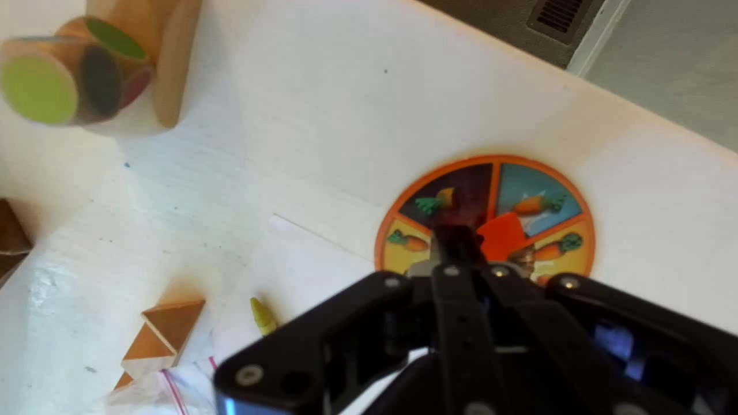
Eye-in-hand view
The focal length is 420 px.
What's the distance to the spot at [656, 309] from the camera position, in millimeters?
110 millimeters
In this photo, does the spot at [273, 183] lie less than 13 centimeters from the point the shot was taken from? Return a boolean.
false
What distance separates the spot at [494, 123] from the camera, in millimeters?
162 millimeters
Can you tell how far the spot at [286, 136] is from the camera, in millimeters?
165 millimeters
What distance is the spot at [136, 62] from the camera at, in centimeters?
12.0 centimeters
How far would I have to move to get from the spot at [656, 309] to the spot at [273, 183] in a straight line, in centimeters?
13.5 centimeters
